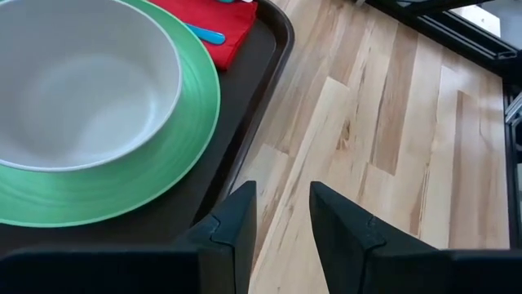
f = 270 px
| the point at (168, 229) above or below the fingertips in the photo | Below. |
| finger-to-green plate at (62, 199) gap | 0.22m. |
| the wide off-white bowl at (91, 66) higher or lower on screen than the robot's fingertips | Higher. |
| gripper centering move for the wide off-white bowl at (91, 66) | 0.19m to the left and 0.04m up. |
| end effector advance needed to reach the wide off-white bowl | 0.18m. |
